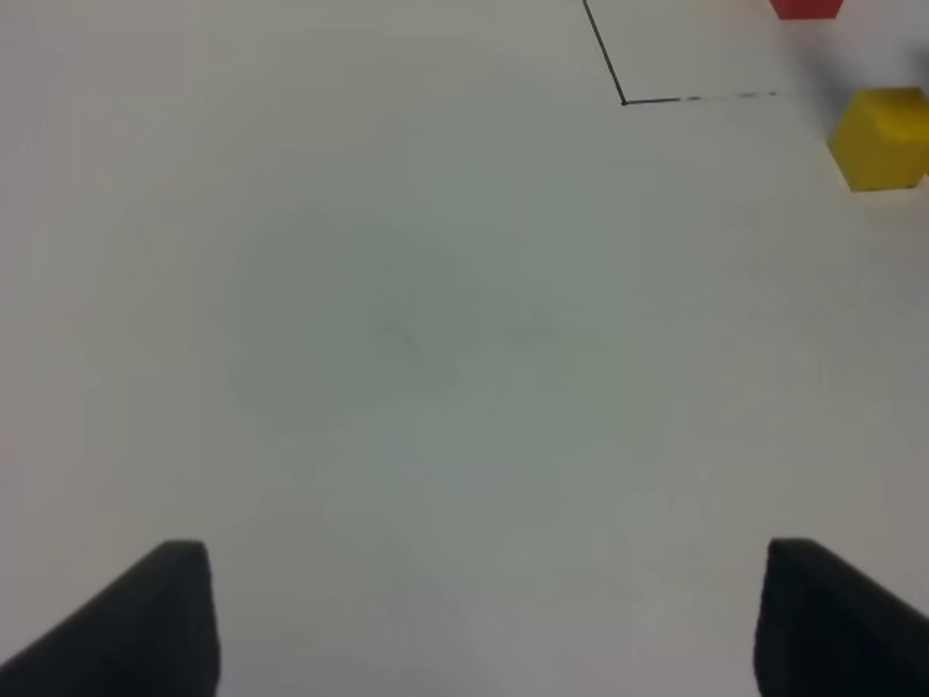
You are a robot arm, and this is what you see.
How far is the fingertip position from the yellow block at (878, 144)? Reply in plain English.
I estimate 42.6 cm.

